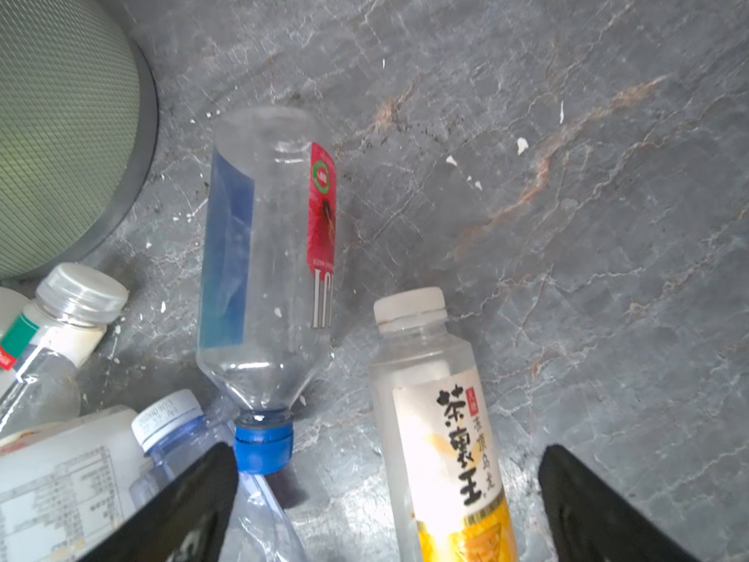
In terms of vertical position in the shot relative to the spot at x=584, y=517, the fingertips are further up.
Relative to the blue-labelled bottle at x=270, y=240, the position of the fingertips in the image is lower.
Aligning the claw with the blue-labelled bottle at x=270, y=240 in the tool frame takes 5.7cm to the left and 2.8cm up.
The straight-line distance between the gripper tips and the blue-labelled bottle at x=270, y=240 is 11.0cm.
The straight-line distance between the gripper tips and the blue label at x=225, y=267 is 11.7cm.
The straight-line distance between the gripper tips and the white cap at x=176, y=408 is 14.8cm.
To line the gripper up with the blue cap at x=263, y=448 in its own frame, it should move 6.2cm to the left and 6.2cm down.
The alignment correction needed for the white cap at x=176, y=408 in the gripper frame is 11.7cm to the left and 5.8cm down.
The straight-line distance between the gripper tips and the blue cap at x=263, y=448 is 10.0cm.
